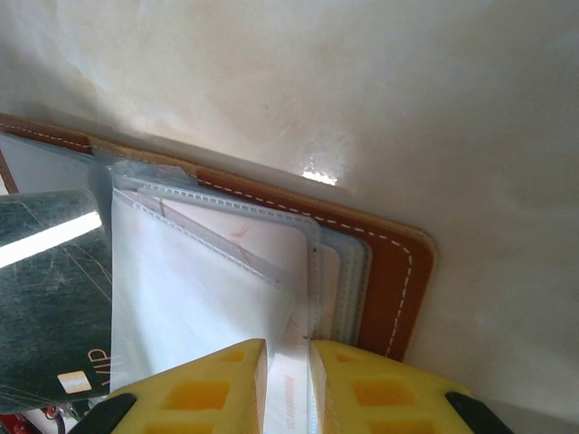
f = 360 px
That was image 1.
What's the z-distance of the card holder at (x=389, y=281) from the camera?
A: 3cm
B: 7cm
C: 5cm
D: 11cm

B

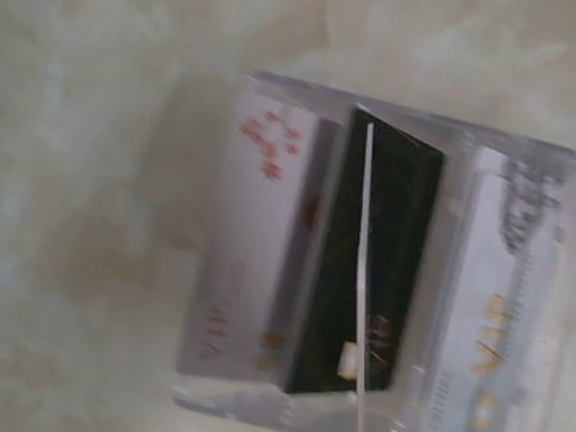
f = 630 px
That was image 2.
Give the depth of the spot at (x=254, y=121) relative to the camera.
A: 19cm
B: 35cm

A

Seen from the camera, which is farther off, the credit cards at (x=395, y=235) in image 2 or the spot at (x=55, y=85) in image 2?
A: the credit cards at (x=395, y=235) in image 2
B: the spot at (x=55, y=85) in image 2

B

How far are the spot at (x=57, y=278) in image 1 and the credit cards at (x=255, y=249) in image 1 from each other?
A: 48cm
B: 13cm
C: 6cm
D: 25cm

C

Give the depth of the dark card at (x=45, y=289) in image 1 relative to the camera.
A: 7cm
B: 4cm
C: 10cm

C

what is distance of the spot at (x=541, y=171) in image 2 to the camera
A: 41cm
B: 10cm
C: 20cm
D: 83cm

C

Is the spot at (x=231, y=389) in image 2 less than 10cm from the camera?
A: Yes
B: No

B

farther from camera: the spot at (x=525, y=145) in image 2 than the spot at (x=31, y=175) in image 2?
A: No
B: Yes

A

